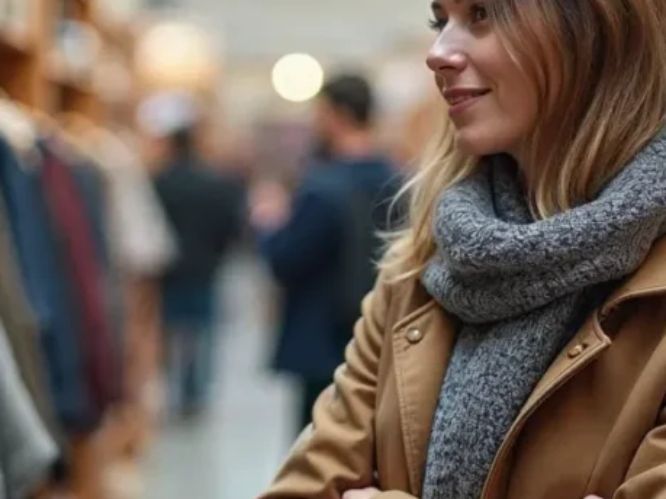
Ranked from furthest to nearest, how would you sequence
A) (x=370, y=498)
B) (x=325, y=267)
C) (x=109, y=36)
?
(x=109, y=36)
(x=325, y=267)
(x=370, y=498)

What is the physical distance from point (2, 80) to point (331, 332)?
1289 mm

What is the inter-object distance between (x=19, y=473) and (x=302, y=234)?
2109mm

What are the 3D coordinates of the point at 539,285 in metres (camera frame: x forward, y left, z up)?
(1.65, -0.23, -0.04)

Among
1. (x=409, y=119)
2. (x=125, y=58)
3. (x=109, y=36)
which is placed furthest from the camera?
(x=125, y=58)

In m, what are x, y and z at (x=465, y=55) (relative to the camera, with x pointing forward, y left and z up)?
(1.76, -0.16, 0.23)

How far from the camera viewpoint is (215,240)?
9.36 m

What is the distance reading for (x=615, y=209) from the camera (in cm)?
162

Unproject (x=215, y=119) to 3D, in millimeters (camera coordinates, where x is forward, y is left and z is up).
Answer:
(14224, 1167, 1288)

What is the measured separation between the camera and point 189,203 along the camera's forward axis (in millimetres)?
9294

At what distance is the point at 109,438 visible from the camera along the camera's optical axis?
23.1ft

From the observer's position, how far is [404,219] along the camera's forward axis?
2324 mm

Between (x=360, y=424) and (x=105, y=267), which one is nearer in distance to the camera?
(x=360, y=424)

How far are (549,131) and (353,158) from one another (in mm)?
2783

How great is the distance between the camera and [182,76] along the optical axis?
11.1 m

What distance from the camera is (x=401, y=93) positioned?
10.0 m

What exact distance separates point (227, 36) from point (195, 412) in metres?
6.81

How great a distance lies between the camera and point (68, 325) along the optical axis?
3.83m

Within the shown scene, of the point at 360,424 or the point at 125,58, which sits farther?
the point at 125,58

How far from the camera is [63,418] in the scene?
11.9 ft

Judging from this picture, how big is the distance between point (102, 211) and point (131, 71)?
5091mm

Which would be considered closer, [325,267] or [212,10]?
[325,267]

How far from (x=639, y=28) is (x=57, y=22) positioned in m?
3.89
